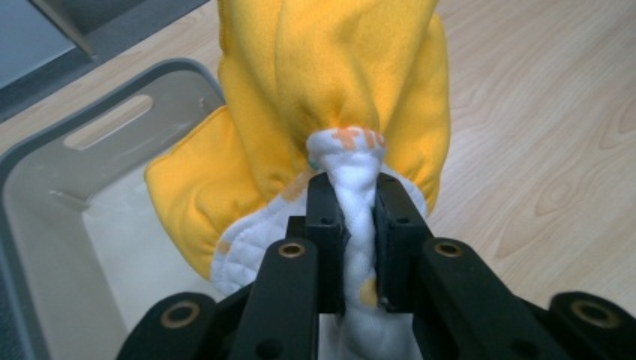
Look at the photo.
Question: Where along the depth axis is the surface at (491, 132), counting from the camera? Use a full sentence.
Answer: The surface at (491, 132) has a depth from the camera of 0.325 meters.

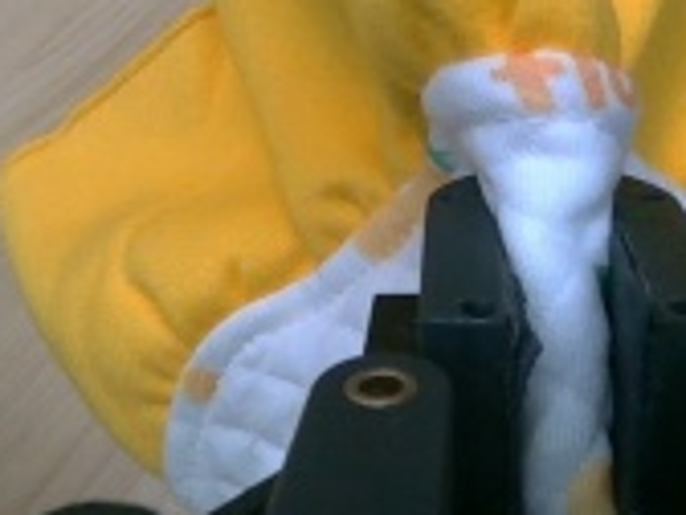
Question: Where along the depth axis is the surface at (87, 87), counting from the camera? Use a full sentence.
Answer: The surface at (87, 87) has a depth from the camera of 0.299 meters.

